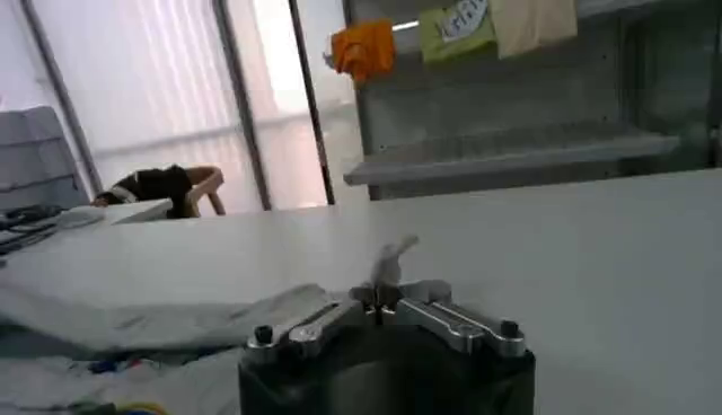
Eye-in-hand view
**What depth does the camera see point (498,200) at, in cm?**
52.7 cm

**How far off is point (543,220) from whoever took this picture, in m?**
0.431 m

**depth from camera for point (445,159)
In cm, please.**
113.9 cm

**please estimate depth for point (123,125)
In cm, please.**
218.5 cm

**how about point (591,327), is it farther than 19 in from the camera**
No

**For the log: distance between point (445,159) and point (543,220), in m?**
0.731 m

